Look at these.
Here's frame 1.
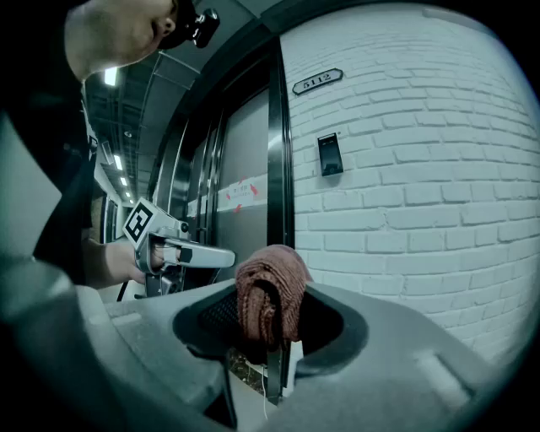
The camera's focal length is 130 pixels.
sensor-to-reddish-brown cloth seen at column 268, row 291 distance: 67 millimeters.
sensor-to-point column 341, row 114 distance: 377 millimeters.
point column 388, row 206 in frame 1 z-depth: 289 millimeters.
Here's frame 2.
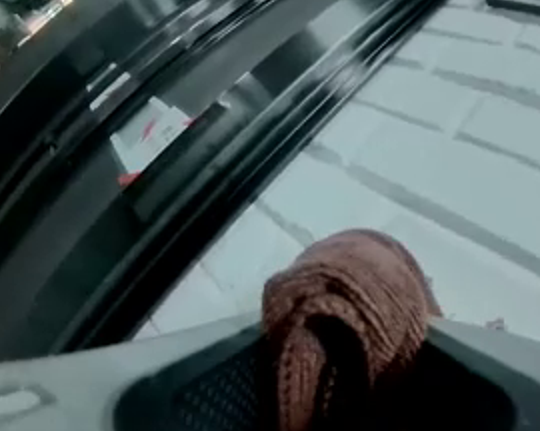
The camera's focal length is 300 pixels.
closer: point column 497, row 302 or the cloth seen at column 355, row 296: The cloth seen at column 355, row 296.
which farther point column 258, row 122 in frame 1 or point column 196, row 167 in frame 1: Point column 196, row 167 in frame 1.
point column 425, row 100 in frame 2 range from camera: 221 millimeters.
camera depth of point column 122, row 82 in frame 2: 1019 millimeters.
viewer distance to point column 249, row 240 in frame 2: 242 millimeters.
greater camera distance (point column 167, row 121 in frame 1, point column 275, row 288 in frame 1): Point column 167, row 121 in frame 1.
